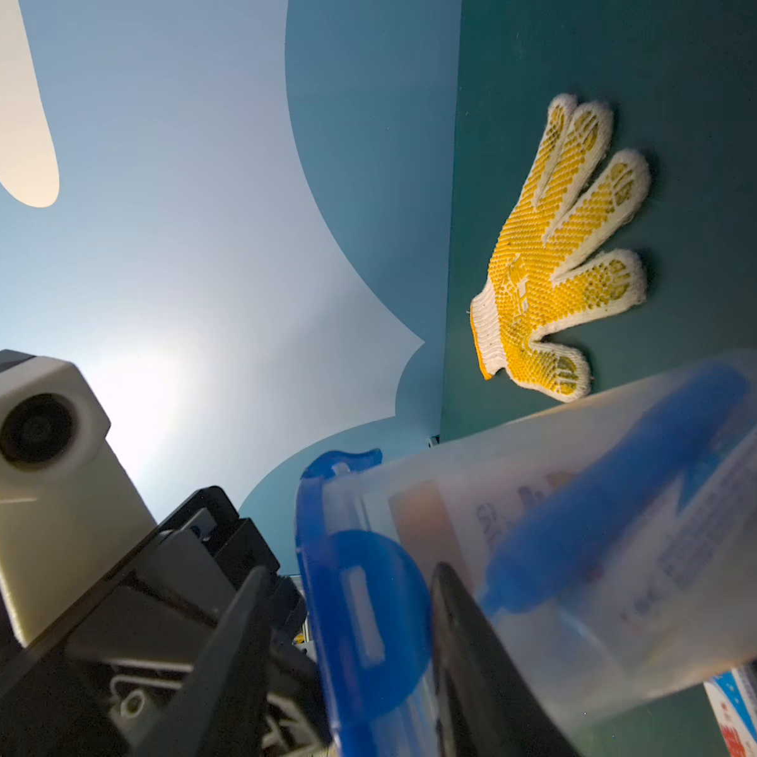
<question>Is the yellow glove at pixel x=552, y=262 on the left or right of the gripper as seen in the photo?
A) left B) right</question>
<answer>B</answer>
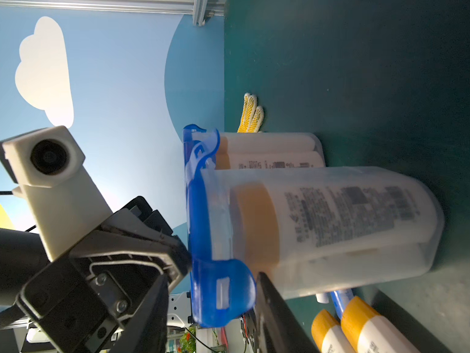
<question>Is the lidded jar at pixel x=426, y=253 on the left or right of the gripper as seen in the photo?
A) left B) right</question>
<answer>B</answer>
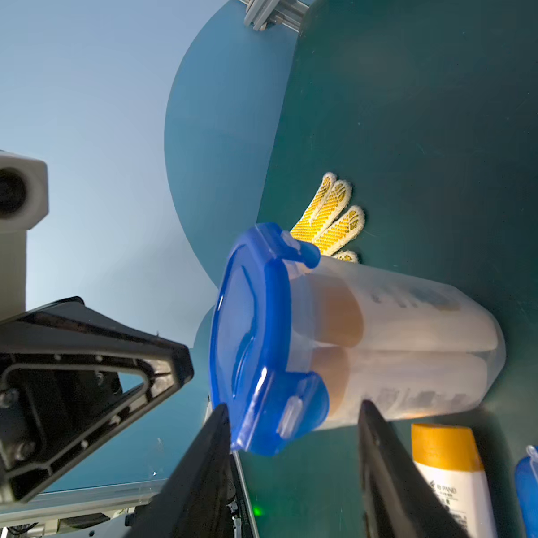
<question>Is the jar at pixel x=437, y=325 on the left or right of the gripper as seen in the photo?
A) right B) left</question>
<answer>A</answer>
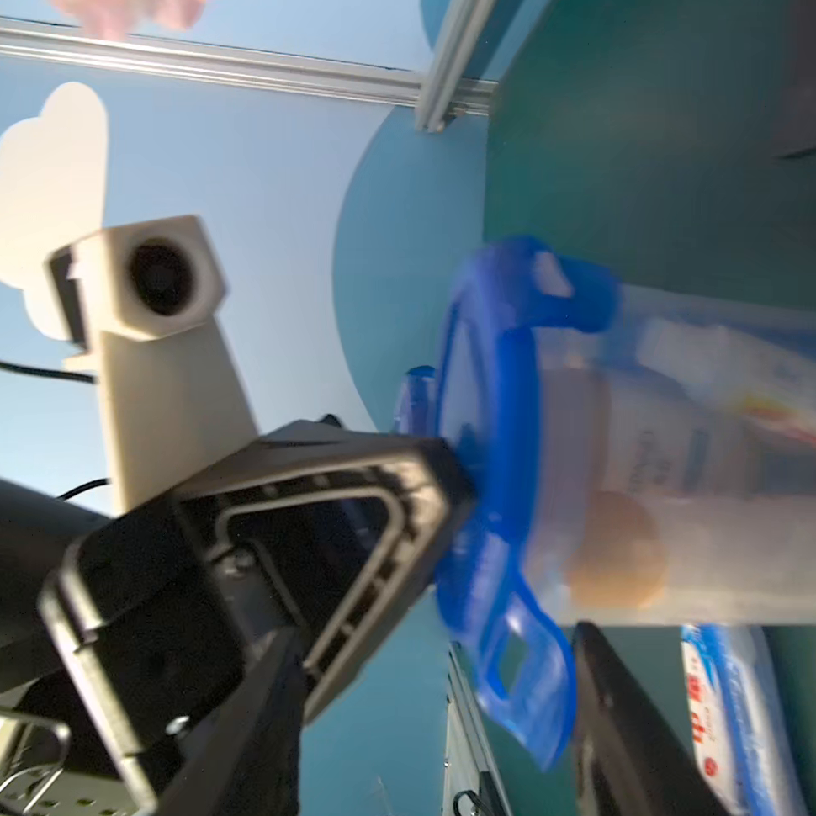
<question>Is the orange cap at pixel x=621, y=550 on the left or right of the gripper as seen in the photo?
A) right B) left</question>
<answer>A</answer>
